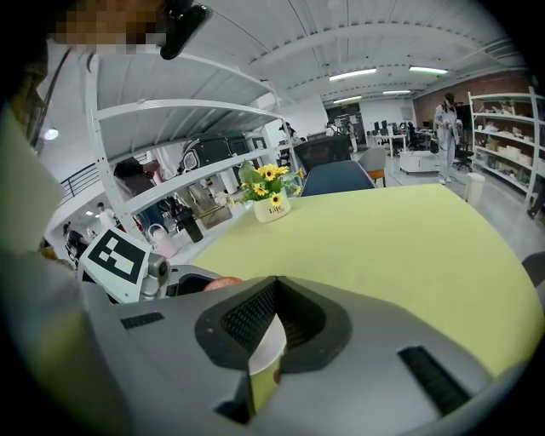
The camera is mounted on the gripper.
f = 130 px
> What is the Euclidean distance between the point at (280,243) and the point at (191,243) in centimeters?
~65.4cm
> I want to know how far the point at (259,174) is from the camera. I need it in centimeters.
Roughly 34.0cm from the viewpoint.
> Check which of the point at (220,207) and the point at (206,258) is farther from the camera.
Farther: the point at (220,207)
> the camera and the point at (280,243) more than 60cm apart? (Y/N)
N
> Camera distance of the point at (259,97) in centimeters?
I'd estimate 151.5cm.
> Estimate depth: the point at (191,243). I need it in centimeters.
Maybe 69.1cm.
